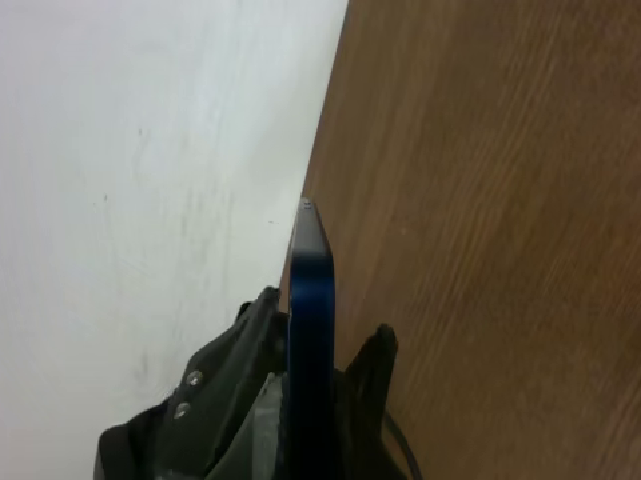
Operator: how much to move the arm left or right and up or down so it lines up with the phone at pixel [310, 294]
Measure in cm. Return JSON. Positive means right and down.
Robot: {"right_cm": -0.1, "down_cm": -3.2}
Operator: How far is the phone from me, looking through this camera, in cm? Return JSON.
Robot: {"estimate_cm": 7.4}
